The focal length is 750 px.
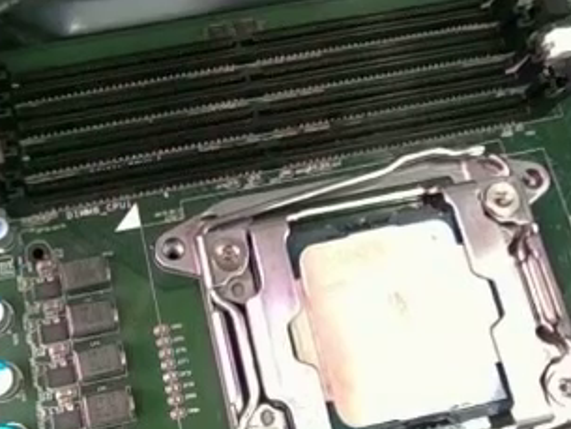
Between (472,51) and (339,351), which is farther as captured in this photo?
(472,51)

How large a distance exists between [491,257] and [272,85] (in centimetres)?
6.9

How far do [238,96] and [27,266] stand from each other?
0.225ft

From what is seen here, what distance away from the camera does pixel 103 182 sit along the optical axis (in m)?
0.180

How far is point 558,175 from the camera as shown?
20.2cm

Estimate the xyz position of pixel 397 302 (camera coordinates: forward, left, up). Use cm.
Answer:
(17.7, -2.6, -2.0)

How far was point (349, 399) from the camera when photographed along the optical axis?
0.169m

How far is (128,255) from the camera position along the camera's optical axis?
17.8 cm

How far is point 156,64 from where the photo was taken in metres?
0.190

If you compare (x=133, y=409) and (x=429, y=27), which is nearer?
(x=133, y=409)

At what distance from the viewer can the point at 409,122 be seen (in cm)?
19.6

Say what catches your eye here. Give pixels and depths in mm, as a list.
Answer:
- cpu cover (236, 298): 176 mm

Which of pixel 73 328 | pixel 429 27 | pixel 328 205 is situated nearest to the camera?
pixel 73 328

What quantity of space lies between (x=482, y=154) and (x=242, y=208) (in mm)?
64

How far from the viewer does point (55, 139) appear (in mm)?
182

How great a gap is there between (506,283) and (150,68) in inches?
4.04

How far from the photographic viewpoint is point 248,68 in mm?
194

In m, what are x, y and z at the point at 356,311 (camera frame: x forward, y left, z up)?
(0.175, -0.016, -0.022)
